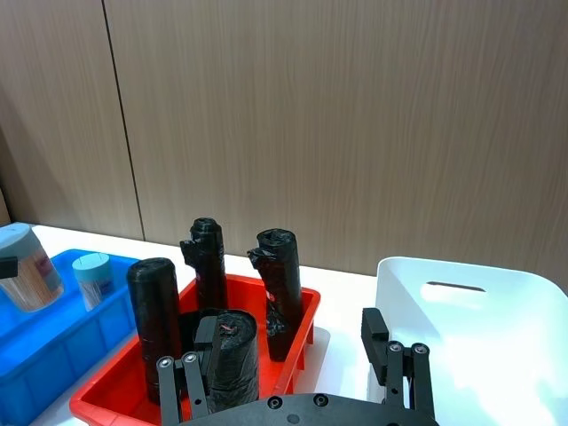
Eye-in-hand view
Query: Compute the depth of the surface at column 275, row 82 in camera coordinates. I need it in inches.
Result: The surface at column 275, row 82 sits about 21.9 inches away.
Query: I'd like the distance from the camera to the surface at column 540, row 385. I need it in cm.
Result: Maybe 37.4 centimeters.
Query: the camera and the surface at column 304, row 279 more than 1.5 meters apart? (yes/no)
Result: No.
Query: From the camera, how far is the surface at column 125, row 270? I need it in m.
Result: Approximately 0.528 meters.
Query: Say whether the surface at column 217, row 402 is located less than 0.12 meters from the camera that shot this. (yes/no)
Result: No.
